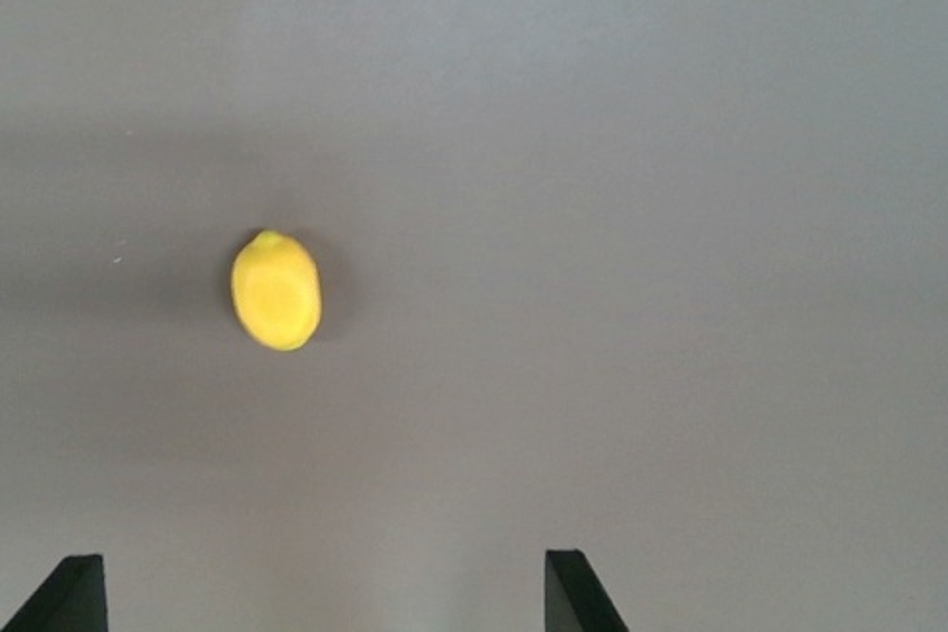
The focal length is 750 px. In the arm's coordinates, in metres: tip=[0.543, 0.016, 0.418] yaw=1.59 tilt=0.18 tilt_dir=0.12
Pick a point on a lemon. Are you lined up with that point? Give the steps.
Lemon: at (276, 291)
Where the gripper would land: (343, 210)
Gap right in the picture ≈ -0.048 m
Gap up in the picture ≈ -0.047 m
Picture right, in the arm's axes = (cos(yaw), sin(yaw)) = (cos(1.59), sin(1.59)) = (-0.019, 1.000)
Picture up, in the arm's axes = (-sin(yaw), cos(yaw)) = (-1.000, -0.019)
Move = gap right × picture right + gap up × picture up = -0.048 × (-0.019, 1.000) + (-0.047) × (-1.000, -0.019) = (0.048, -0.047) m
New position = tip + move = (0.543, 0.016) + (0.048, -0.047) = (0.591, -0.031) m
Distance to move = √(0.048² + (-0.047)²) = 0.067 m
Lined up (within 0.02 m)? 0.067 ≥ 0.02, so no
